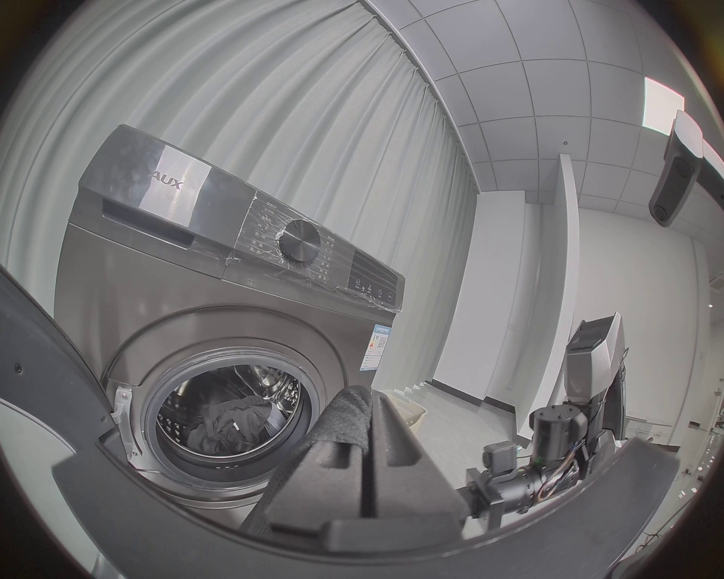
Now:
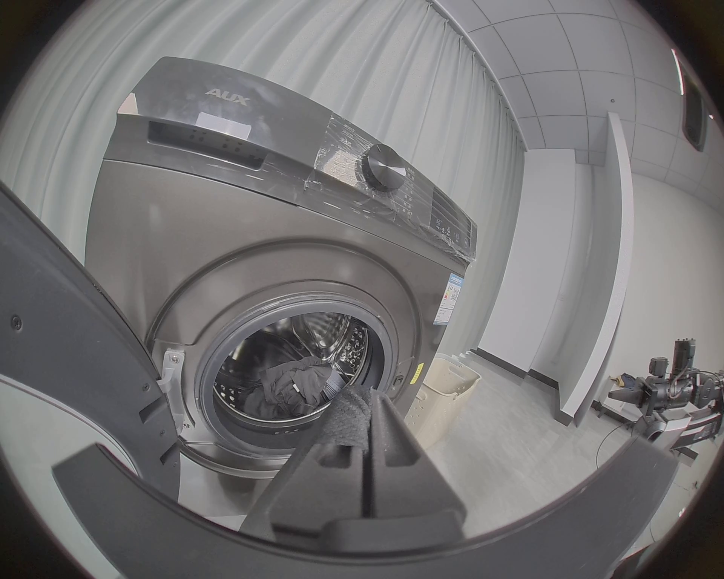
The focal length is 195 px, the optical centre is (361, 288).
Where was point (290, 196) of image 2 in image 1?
[215, 271]
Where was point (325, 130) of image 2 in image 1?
[247, 211]
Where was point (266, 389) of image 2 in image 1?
[208, 426]
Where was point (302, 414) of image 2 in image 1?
[240, 451]
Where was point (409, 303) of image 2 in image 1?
[332, 354]
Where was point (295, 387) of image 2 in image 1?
[235, 425]
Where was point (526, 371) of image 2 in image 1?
[481, 399]
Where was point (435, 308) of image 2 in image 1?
[361, 357]
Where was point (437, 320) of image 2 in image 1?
[363, 367]
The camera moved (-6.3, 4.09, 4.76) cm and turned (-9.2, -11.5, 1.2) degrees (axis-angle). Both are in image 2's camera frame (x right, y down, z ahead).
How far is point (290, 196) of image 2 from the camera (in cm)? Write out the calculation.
Match in image 1: (215, 271)
Lens distortion: too large to triangulate
Depth ≈ 18.0 cm
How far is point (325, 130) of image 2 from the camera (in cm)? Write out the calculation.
Match in image 1: (247, 211)
Lens distortion: too large to triangulate
Depth ≈ 17.6 cm
